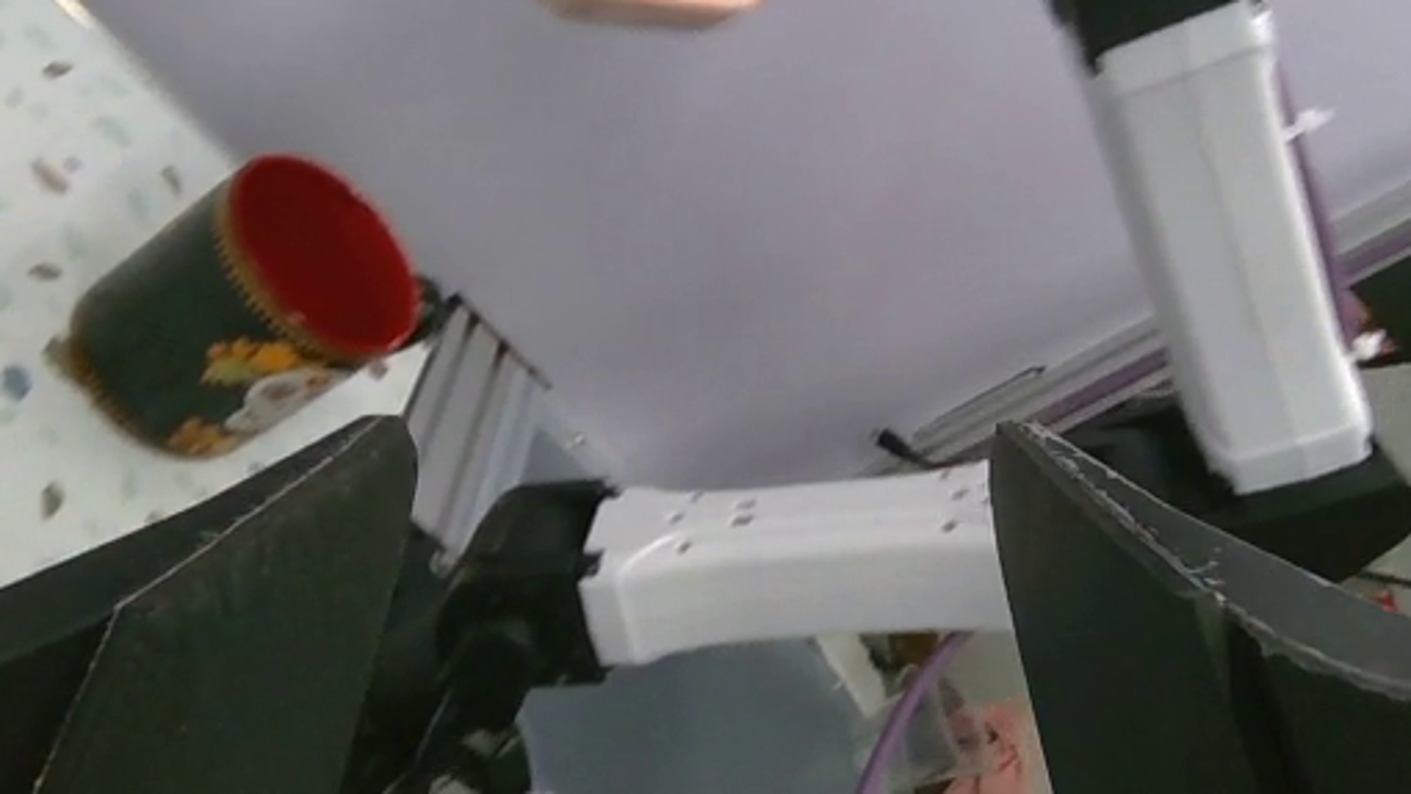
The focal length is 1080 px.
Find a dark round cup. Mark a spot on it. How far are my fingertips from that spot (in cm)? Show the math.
Where the fingertips would meet: pixel (699, 444), depth ≈ 14.8 cm
Dark round cup: pixel (203, 374), depth ≈ 46.1 cm
Ahead = object depth − fingertip depth = 46.1 − 14.8 = 31.3 cm
Right of the fingertips ≈ -23.1 cm
Down from the fingertips ≈ 2.2 cm
Distance = √(ahead² + right² + down²) = √(31.3² + (-23.1)² + 2.2²) = 39.0 cm
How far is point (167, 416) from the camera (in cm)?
47.5
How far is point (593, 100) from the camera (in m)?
0.678
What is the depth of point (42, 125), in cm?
52.7
